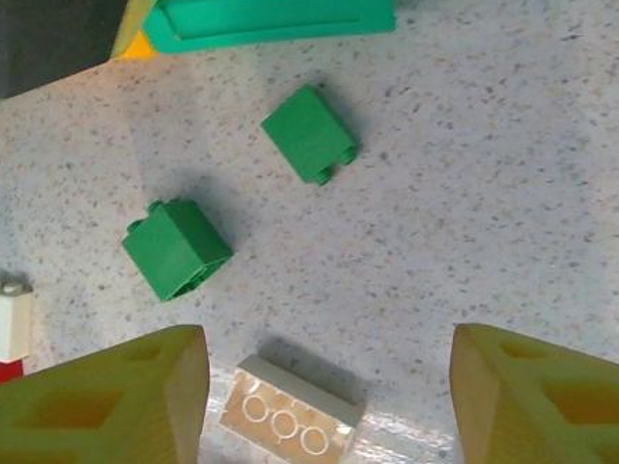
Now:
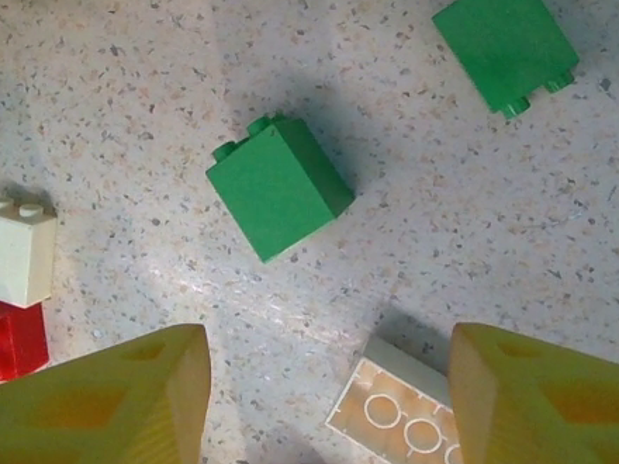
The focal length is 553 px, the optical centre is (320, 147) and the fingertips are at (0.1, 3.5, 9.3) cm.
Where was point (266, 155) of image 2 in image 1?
[158, 225]
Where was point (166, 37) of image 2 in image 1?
[102, 153]
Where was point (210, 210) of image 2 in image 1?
[138, 273]
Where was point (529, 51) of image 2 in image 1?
[324, 140]
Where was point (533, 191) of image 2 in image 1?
[349, 236]
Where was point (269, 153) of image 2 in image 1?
[160, 224]
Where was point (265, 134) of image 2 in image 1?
[156, 211]
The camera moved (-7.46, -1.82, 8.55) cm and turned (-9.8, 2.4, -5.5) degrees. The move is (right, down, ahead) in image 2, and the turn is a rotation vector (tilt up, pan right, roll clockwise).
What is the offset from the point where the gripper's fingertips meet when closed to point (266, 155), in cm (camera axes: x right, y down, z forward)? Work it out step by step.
Same point in image 1: (158, 225)
Lens distortion: small
Without the rotation = (158, 225) rotated by (9.8, -2.4, 5.5) degrees = (131, 113)
Parallax in x = 131 - 266 = -135 px
Pixels from centre = 131 - 320 = -189 px
Depth = (focal length * move right - pixels from centre * move ahead) / parallax = (553 * (-7.46) - (-189) * 8.55) / (-135) = (-4125.38 - (-1615.95)) / (-135) = -2509.43 / (-135) = 18.6 cm
Right of the camera = (x - centre x) * depth / focal length = (266 - 320) * 18.6 / 553 = -1.8 cm
Down from the camera = (y - centre y) * depth / focal length = (155 - 147) * 18.6 / 553 = 0.3 cm
From the fingertips = (right, down, depth) - fingertips = (-1.8, 0.3, 18.6) - (0.1, 3.5, 9.3) = (-1.9, -3.2, 9.3) cm
If I closed now, would that point be between the fingertips? no
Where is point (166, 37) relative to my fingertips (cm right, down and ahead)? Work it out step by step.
Same point in image 1: (102, 153)
Lens distortion: small
Without the rotation = (102, 153) rotated by (9.8, -2.4, 5.5) degrees = (76, 34)
Parallax in x = 76 - 166 = -90 px
Pixels from centre = 76 - 320 = -244 px
Depth = (focal length * move right - pixels from centre * move ahead) / parallax = (553 * (-7.46) - (-244) * 8.55) / (-90) = (-4125.38 - (-2086.2)) / (-90) = -2039.18 / (-90) = 22.7 cm
Right of the camera = (x - centre x) * depth / focal length = (166 - 320) * 22.7 / 553 = -6.3 cm
Down from the camera = (y - centre y) * depth / focal length = (37 - 147) * 22.7 / 553 = -4.5 cm
From the fingertips = (right, down, depth) - fingertips = (-6.3, -4.5, 22.7) - (0.1, 3.5, 9.3) = (-6.4, -8.0, 13.4) cm
If I closed now, would that point be between the fingertips? no
